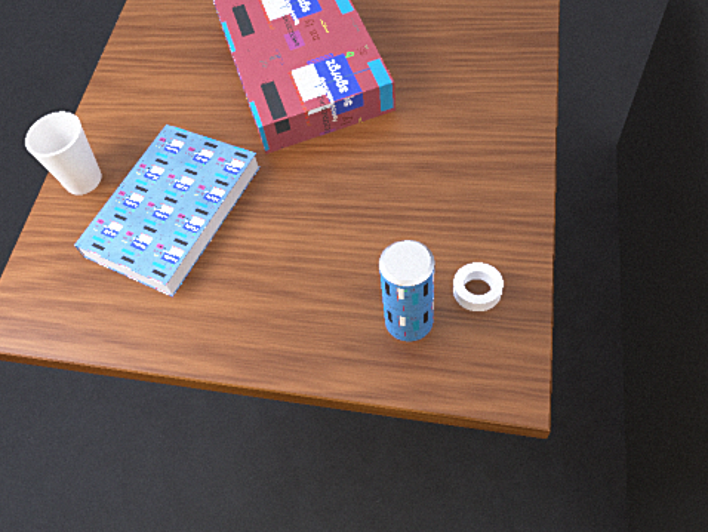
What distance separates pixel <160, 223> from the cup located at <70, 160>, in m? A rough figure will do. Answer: 0.15
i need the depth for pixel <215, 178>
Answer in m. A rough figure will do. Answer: 0.89
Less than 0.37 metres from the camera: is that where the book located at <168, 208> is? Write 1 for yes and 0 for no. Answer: 0
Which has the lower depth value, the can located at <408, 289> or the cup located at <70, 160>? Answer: can
